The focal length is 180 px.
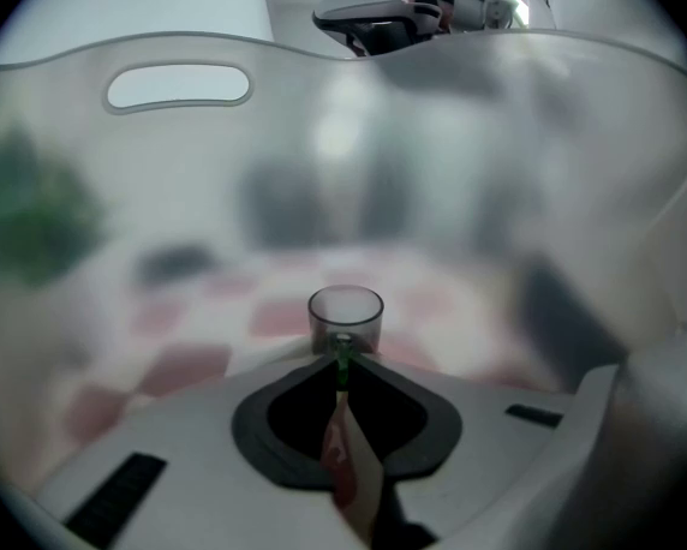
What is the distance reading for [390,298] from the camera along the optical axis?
0.764 feet

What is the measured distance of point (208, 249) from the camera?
25.4 centimetres

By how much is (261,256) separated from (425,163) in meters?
0.32

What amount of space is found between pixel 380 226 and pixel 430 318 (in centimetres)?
17.2

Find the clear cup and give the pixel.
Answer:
[347,311]

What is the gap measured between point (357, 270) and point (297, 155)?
0.20m

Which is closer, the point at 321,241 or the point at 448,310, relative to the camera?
the point at 448,310

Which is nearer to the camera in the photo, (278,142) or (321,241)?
(278,142)

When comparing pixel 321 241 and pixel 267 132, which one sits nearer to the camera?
pixel 267 132

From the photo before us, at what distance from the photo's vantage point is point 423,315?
20.9 cm

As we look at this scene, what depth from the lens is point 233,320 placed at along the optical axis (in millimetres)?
184

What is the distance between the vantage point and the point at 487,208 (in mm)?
272

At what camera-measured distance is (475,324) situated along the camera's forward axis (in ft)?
0.64

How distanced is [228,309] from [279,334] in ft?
0.26

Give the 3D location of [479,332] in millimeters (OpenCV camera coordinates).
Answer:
(165, 71, 185)

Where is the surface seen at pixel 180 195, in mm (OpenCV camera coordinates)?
(-249, -120, 203)

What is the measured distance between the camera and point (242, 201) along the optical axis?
0.790 ft

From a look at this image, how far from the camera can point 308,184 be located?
25.4 cm
